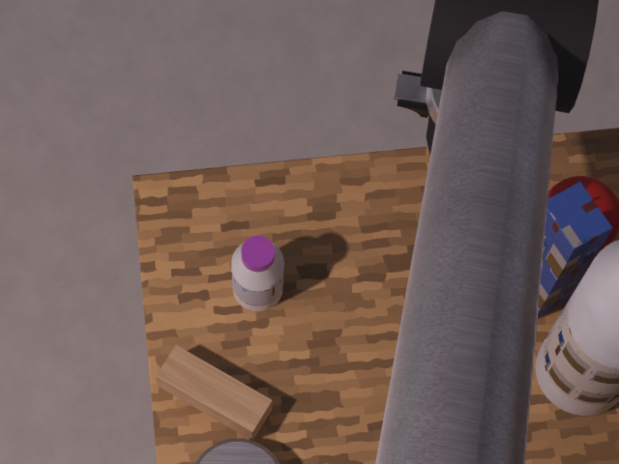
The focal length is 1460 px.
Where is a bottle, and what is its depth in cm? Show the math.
Position in the image: (257, 274)
Opposite edges: (232, 273), (283, 273)
Span in pixels = 283 − 232 = 51 px
Physical span ≈ 4.6 cm
Distance = focal length × physical span ÷ span in pixels = 1460 × 4.6 ÷ 51 = 131.7 cm
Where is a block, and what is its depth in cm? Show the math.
Position in the image: (214, 392)
Opposite edges: (164, 363), (263, 421)
Span in pixels = √((263 − 164)² + (421 − 363)²) = 115 px
Physical span ≈ 10.5 cm
Distance = focal length × physical span ÷ span in pixels = 1460 × 10.5 ÷ 115 = 133.3 cm
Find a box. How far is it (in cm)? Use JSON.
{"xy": [569, 244], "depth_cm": 121.7}
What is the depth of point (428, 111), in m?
1.180
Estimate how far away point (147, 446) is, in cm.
219.1
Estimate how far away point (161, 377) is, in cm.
132.2
